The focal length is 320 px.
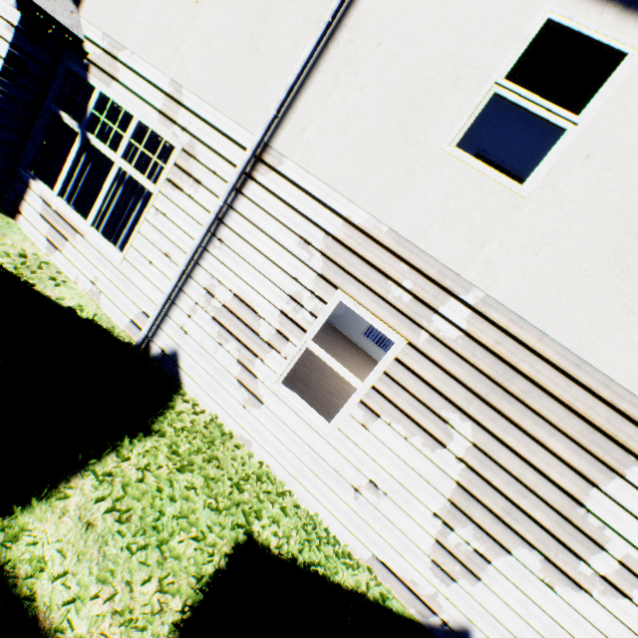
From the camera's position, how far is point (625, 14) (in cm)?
299

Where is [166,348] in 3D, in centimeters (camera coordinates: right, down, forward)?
(-227, 44, 477)

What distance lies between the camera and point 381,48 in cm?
367

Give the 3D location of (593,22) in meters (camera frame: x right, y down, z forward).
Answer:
(2.64, -2.85, 3.07)

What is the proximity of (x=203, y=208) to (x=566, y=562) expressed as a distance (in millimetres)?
5973

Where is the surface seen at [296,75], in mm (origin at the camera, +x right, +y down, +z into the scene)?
(-271, -2947, 3857)

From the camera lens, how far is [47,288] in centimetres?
471

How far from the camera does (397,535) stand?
3.85 m

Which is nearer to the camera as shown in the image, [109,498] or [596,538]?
[109,498]

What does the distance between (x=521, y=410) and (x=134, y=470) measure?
4015mm

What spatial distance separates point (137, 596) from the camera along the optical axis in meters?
2.42

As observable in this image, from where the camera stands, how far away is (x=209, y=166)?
4418mm

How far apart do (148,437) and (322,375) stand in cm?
535

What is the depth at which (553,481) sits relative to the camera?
333 cm

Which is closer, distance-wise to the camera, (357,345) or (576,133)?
(576,133)

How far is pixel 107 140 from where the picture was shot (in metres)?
5.37

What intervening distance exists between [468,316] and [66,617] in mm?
4128

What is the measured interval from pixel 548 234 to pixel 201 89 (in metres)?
4.73

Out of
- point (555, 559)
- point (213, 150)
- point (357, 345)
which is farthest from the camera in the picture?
point (357, 345)

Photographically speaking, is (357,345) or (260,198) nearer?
(260,198)

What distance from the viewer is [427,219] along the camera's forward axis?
3598mm

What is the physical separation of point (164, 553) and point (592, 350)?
14.5ft

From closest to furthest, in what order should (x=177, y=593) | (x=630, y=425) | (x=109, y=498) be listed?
(x=177, y=593)
(x=109, y=498)
(x=630, y=425)
